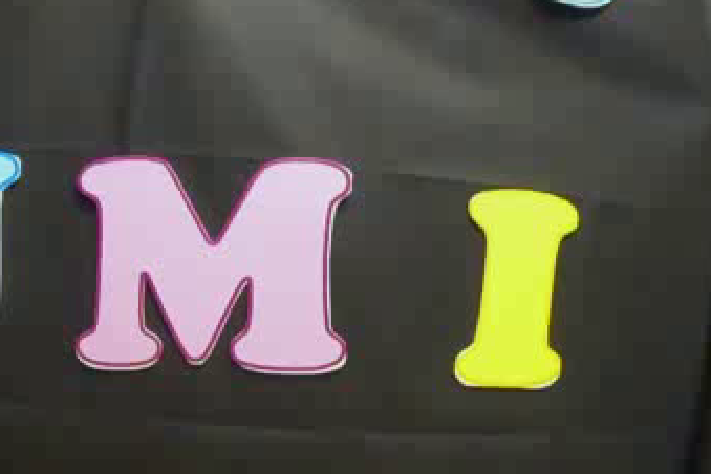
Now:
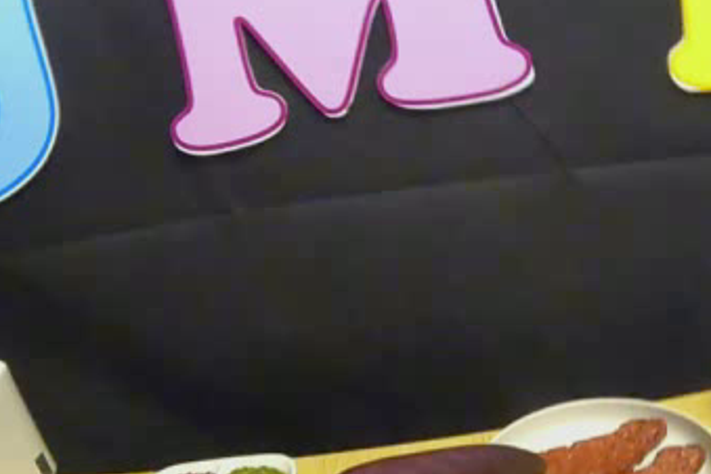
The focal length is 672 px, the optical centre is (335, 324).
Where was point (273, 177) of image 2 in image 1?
[141, 394]
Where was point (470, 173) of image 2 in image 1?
[282, 418]
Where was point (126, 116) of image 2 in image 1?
[47, 320]
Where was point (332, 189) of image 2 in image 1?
[181, 414]
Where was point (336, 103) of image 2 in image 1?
[197, 354]
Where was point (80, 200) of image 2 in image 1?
out of view
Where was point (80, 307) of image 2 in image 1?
out of view
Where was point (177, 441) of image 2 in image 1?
out of view
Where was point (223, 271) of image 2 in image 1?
[86, 451]
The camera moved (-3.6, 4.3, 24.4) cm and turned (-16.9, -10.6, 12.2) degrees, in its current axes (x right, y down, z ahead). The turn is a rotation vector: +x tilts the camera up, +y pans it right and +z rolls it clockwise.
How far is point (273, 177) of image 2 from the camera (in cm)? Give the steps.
Same point in image 1: (141, 394)
Lens distortion: too large to triangulate
Depth ≈ 64.0 cm
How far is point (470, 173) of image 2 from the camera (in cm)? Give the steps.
Same point in image 1: (282, 418)
Lens distortion: too large to triangulate
Depth ≈ 63.4 cm
